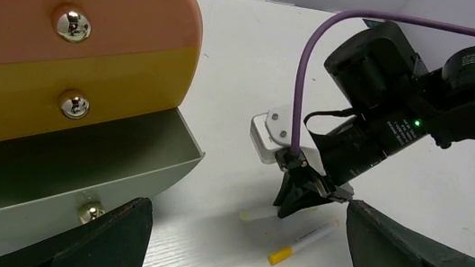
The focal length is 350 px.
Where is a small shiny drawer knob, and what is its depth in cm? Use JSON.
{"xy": [72, 23], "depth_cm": 21.4}
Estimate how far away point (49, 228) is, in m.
0.311
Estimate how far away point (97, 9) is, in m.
0.227
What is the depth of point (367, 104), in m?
0.331
